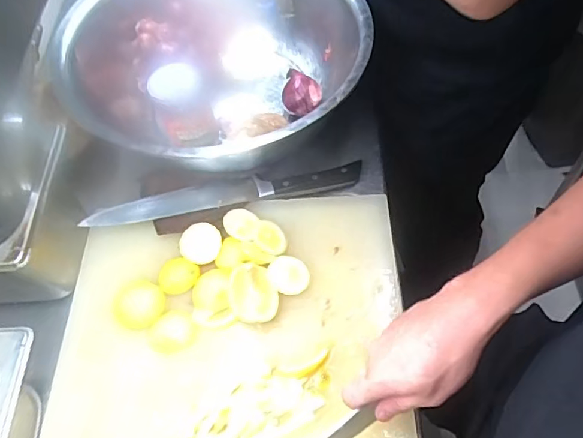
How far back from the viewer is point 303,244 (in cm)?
53.3

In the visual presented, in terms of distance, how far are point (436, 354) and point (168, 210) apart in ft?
1.12

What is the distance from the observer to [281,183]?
0.57 meters

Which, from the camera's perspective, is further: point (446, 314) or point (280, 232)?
point (280, 232)

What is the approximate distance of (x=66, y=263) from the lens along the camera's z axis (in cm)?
53.3

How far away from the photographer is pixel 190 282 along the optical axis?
0.52 metres

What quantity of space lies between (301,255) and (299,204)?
69mm

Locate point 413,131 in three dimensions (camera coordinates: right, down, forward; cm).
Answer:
(18.7, -13.5, 71.5)

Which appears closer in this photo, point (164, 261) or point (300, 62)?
point (164, 261)

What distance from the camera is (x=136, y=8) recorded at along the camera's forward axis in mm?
708

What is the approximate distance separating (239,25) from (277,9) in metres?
0.06

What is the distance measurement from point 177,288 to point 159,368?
0.08 m

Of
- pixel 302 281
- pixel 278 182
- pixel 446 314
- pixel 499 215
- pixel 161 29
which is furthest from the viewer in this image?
pixel 499 215

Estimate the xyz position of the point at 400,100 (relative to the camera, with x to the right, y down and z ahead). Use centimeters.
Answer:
(16.0, -17.4, 68.7)

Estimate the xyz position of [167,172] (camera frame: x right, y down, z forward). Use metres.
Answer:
(-0.146, -0.055, 0.578)

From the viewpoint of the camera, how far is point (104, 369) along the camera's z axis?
498 mm

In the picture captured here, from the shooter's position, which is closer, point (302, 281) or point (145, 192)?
point (302, 281)

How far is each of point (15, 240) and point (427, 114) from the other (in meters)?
0.53

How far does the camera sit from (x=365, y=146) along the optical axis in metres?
0.64

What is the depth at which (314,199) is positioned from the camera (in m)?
0.57

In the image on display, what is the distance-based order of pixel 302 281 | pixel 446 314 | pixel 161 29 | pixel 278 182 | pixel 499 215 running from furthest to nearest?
pixel 499 215, pixel 161 29, pixel 278 182, pixel 302 281, pixel 446 314

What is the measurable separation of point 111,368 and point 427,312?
32.4cm

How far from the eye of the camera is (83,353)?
505 mm
